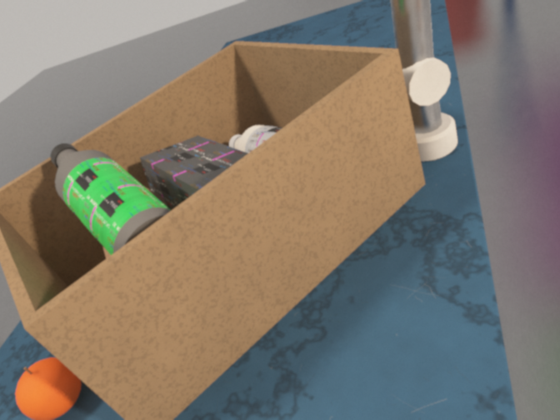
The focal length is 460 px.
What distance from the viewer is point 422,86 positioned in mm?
515

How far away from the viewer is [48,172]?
56.0 centimetres

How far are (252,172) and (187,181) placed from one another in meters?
0.120

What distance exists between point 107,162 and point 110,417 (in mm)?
250

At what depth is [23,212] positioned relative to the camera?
55.7cm

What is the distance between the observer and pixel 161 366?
1.282 ft

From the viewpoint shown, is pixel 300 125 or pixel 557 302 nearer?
pixel 300 125

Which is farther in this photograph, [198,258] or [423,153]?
[423,153]

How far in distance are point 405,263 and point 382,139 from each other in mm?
129

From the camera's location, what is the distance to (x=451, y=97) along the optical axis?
67.2 cm

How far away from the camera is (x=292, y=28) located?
1.203m

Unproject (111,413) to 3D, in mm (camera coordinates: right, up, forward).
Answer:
(-166, -200, 447)

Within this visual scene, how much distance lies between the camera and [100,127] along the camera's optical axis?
23.07 inches

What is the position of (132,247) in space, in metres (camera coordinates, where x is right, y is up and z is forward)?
(-0.111, -0.028, 0.341)

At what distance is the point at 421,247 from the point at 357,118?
14.8 centimetres

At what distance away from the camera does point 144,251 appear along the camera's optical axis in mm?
348

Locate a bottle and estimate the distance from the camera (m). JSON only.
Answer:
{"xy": [104, 196], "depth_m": 0.416}

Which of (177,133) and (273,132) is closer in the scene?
(273,132)
